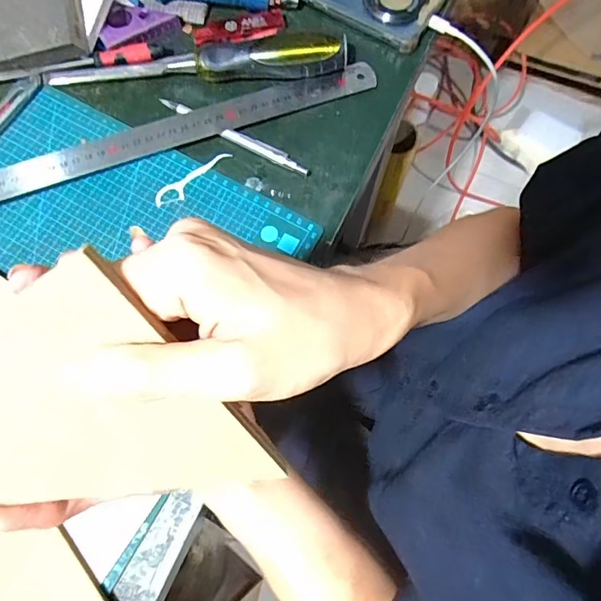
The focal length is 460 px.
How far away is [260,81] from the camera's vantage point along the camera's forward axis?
1.303ft

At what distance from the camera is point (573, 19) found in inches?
36.66

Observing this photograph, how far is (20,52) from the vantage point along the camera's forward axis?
1.225 ft

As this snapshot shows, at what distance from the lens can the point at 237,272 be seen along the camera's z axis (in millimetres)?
167

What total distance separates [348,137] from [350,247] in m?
0.74

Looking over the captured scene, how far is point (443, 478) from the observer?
0.25 m

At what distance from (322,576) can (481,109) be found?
1256 mm

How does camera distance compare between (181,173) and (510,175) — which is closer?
(181,173)

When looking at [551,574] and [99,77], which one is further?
[99,77]

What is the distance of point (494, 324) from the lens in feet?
0.92

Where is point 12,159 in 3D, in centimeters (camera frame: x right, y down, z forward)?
(-23.9, -11.7, 38.4)

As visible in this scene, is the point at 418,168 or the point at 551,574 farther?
the point at 418,168

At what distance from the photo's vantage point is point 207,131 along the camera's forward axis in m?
0.38

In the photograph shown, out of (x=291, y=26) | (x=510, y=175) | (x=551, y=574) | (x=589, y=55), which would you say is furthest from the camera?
(x=510, y=175)

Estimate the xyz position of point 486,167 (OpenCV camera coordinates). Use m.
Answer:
(0.493, -0.353, 1.225)

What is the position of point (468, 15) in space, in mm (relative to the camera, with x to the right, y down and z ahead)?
(415, -704, 1141)

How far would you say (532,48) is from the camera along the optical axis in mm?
1022

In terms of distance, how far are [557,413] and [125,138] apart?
362mm

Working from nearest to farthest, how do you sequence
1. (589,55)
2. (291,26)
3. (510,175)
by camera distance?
(291,26), (589,55), (510,175)

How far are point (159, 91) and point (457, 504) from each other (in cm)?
38.8

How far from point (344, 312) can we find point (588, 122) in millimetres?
1379

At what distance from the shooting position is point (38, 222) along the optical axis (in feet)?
1.21

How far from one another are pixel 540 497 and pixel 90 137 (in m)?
0.41
